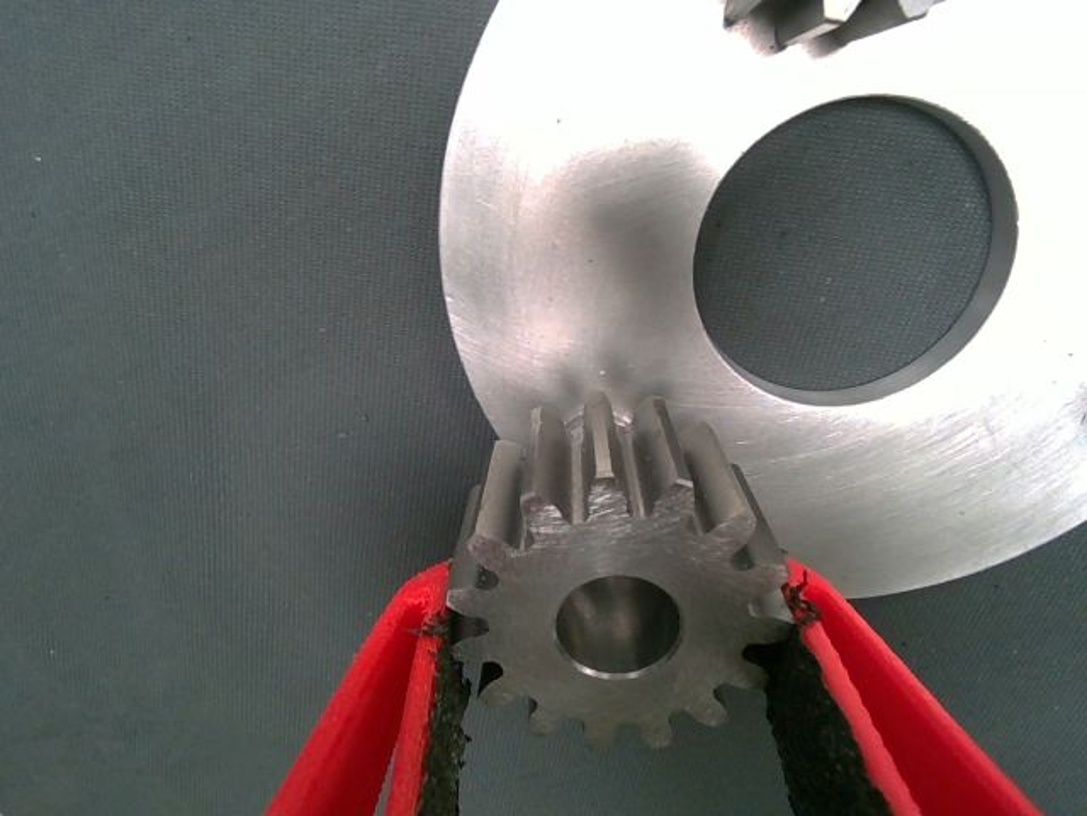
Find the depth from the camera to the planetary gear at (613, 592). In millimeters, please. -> around 85 mm
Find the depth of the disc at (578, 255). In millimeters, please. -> around 108 mm
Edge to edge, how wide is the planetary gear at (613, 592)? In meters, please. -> around 0.039 m
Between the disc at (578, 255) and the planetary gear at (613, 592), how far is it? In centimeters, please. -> around 5.4 cm
